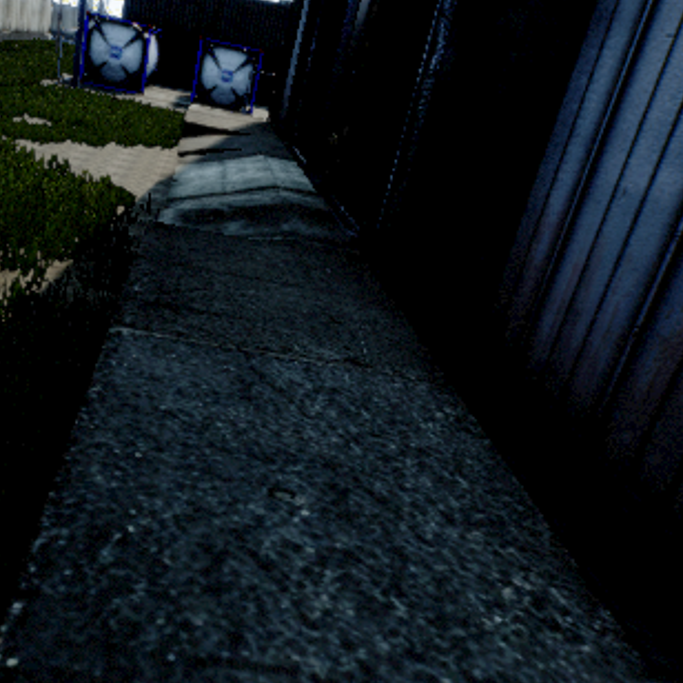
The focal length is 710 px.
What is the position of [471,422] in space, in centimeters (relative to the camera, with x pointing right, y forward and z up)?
(101, 588, -66)

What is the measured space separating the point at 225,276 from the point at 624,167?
424cm

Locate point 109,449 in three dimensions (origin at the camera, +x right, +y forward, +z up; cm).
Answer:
(-142, 415, -65)

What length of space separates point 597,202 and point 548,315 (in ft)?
3.06

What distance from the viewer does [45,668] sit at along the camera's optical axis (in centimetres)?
265

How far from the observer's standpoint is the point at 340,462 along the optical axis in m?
4.74

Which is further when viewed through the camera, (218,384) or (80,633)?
(218,384)

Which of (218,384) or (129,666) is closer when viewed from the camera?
(129,666)

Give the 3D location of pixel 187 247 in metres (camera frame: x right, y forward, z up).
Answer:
(-1.94, 8.64, 1.17)

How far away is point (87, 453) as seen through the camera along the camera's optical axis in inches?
159

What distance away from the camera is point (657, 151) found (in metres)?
4.95

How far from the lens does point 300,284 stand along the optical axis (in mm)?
8298

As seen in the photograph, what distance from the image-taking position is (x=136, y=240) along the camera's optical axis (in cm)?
1081

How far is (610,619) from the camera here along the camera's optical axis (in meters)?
3.95

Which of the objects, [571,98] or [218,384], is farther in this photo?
[571,98]

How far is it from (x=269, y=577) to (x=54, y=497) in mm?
1213

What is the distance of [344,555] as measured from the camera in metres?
3.83

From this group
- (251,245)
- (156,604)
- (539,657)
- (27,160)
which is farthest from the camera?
(27,160)

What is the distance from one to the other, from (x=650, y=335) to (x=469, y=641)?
2.31 meters

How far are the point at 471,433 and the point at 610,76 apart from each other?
9.47ft

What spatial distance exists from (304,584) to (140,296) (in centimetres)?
397

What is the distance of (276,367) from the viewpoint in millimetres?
5921

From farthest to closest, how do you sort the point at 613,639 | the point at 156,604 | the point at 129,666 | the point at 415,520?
the point at 415,520 → the point at 613,639 → the point at 156,604 → the point at 129,666
